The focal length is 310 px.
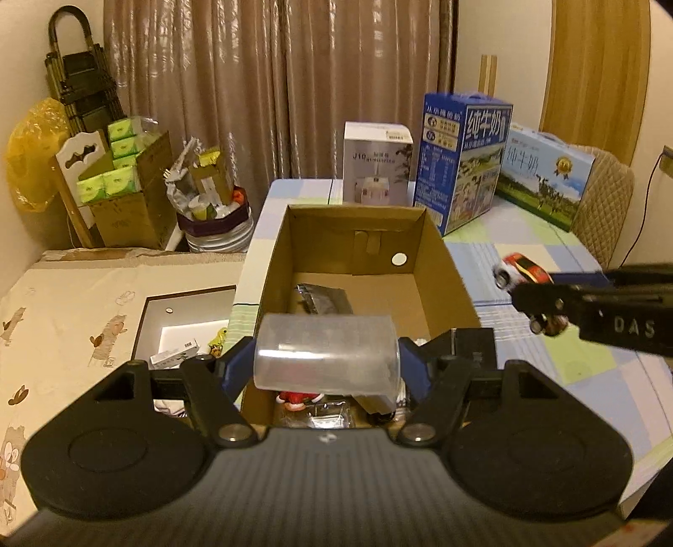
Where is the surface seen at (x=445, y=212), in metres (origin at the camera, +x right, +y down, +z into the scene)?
(0.233, -0.105, 0.584)

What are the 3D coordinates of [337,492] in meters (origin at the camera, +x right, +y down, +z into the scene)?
(0.002, 0.039, 0.044)

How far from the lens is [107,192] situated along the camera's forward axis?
87.2 cm

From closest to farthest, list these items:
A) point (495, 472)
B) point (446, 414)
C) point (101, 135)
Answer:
point (495, 472), point (446, 414), point (101, 135)

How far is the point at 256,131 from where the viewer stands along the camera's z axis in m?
1.574

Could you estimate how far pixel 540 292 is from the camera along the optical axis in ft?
0.505

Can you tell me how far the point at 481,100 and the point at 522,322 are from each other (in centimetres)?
41.3

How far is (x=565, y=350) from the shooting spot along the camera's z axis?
0.381 m

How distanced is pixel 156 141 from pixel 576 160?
140.6 cm

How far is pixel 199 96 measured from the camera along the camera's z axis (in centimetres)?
139.2

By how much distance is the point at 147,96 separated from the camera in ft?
4.491

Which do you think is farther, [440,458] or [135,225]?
[135,225]

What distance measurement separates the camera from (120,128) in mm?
1046

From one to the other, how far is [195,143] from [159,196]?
0.261m

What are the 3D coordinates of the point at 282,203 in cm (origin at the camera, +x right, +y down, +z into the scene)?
(-10.4, -14.6, 71.8)

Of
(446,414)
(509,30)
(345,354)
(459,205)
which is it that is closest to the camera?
(446,414)

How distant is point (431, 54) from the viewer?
47.10 inches

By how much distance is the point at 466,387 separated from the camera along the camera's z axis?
0.080 m

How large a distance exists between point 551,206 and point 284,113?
129.3cm

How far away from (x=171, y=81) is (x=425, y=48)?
131.5cm

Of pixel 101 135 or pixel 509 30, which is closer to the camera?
pixel 509 30

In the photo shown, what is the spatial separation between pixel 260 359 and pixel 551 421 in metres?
0.118

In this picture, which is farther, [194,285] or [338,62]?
[338,62]
